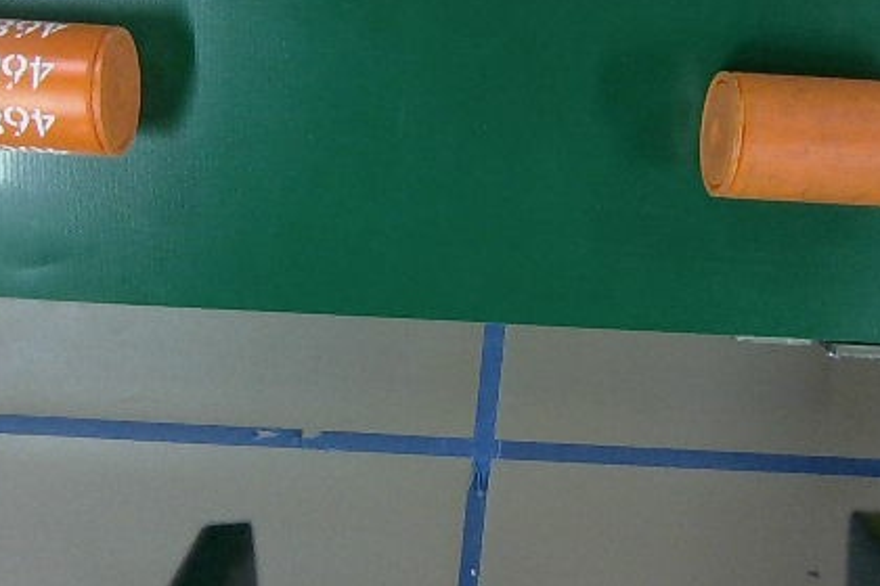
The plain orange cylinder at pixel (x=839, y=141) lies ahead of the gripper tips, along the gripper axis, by 7.4in.
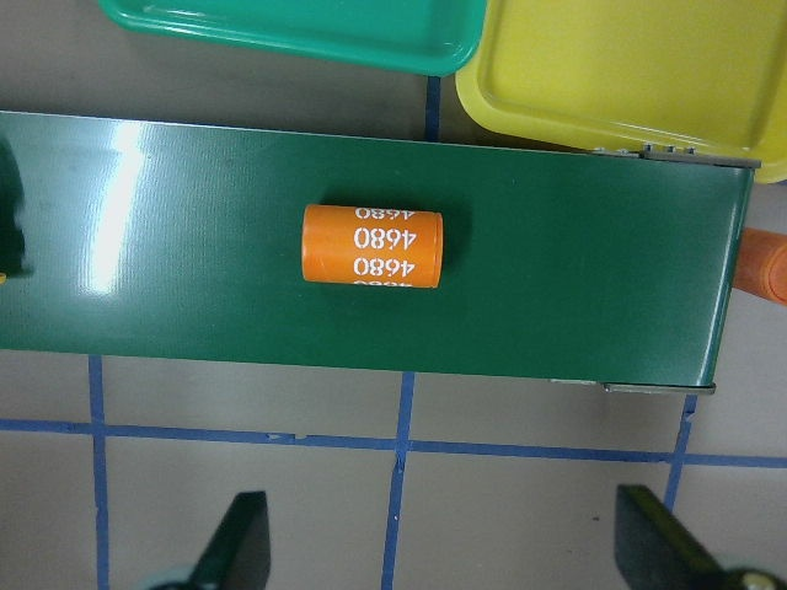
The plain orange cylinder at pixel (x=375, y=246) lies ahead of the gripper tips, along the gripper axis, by 6.6in.
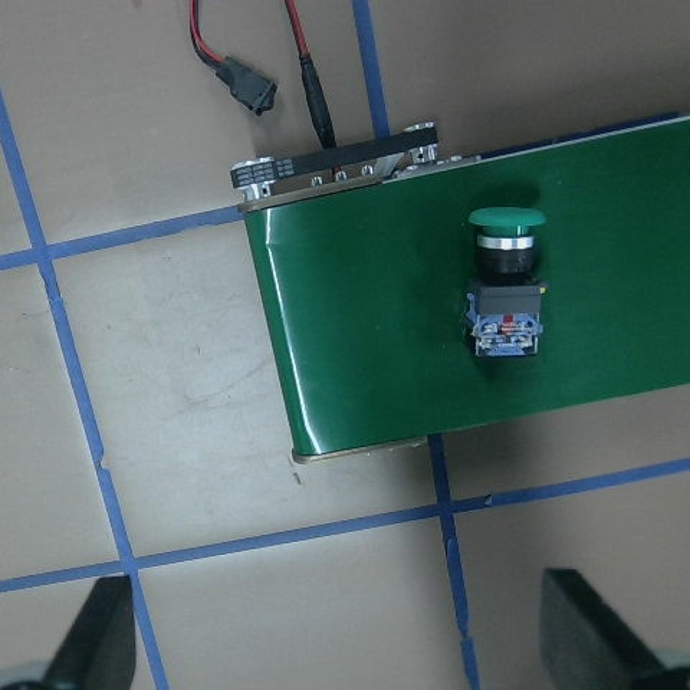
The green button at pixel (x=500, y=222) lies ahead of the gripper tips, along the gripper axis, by 8.1in.
